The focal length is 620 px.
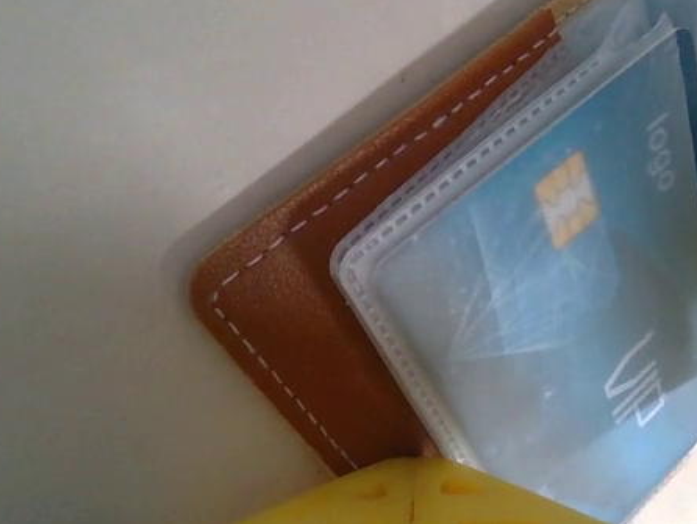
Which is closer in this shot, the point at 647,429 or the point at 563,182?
the point at 563,182

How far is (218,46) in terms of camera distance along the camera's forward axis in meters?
0.063

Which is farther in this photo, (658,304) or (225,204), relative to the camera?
(658,304)

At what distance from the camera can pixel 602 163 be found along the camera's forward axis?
0.267 feet

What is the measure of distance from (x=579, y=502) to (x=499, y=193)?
6.5cm

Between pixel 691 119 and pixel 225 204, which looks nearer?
pixel 225 204

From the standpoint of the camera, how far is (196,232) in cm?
6.7

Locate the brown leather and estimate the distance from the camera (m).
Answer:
(294, 323), 0.075 m

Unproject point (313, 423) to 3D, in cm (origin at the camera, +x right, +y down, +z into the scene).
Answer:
(-0.4, 2.1, 8.2)

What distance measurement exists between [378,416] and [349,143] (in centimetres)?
3.7

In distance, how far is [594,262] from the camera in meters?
0.087

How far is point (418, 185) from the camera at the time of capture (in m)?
0.073

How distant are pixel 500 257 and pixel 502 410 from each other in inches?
0.98

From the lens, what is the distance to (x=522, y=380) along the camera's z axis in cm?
8.8

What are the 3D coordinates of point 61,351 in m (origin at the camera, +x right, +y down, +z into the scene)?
(-0.029, 0.009, 0.064)

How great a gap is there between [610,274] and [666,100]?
2.7cm

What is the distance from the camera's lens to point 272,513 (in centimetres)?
7.4

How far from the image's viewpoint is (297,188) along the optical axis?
7.1 cm

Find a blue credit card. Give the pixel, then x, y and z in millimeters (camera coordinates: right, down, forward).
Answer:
[558, 290], at (30, 4, 85)
